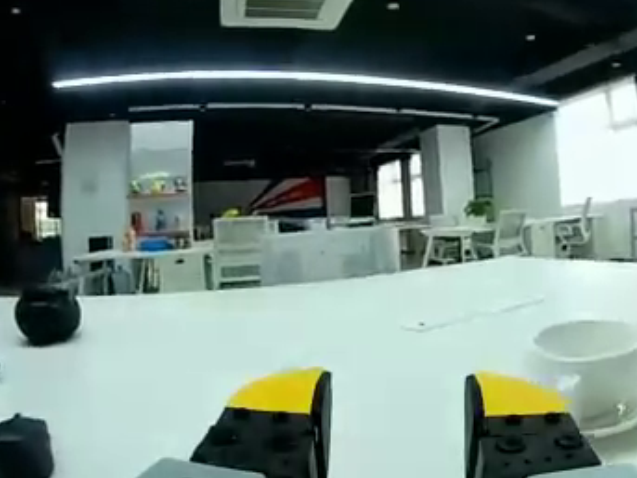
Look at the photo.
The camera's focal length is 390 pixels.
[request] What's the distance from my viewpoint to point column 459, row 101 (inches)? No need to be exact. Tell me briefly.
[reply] Looking through the camera, point column 459, row 101 is about 201 in away.
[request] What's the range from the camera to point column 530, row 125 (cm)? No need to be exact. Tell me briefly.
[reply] The camera is separated from point column 530, row 125 by 543 cm.
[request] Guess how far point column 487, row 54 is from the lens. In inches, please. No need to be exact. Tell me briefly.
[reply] The camera sees point column 487, row 54 at a depth of 138 in.
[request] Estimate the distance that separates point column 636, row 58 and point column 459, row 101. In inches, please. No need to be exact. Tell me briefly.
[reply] Going straight from point column 636, row 58 to point column 459, row 101 covers 102 in.
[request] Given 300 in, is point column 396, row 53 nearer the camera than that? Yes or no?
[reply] Yes
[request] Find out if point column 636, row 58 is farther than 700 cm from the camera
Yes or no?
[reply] No
